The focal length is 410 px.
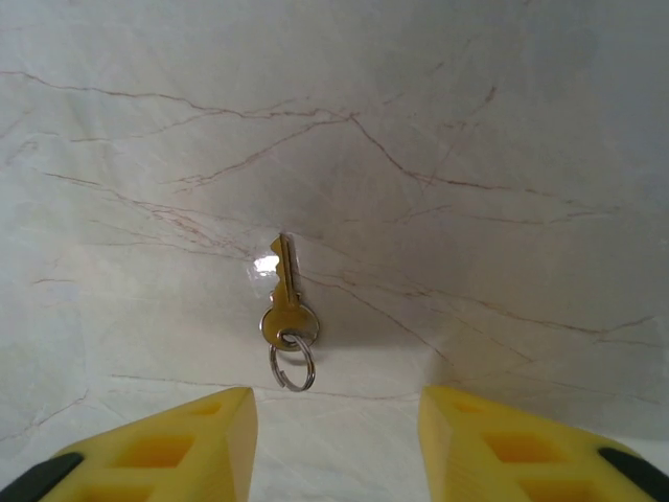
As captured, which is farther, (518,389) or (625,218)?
(518,389)

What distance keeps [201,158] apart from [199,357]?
0.061 m

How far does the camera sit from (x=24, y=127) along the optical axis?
101 mm

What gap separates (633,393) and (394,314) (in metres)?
0.050

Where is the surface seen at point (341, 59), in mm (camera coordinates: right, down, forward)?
(2, -34, 71)

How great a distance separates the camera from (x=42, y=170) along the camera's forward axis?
0.349ft

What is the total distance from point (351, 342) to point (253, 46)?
6.7 cm

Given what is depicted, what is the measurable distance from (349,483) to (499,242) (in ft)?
0.302

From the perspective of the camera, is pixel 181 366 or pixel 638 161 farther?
pixel 181 366

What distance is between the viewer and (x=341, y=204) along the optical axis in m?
0.084

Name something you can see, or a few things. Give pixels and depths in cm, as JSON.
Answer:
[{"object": "key", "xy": [283, 301], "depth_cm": 9.9}]

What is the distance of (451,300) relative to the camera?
0.086 metres

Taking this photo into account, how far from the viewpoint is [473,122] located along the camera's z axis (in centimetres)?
6.9

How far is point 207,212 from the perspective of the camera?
95 mm

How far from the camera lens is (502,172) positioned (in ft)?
0.234

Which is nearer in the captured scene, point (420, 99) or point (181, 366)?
point (420, 99)

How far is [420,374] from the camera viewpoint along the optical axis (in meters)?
0.098

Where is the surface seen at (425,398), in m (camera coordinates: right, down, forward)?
(0.020, 0.030, 0.085)
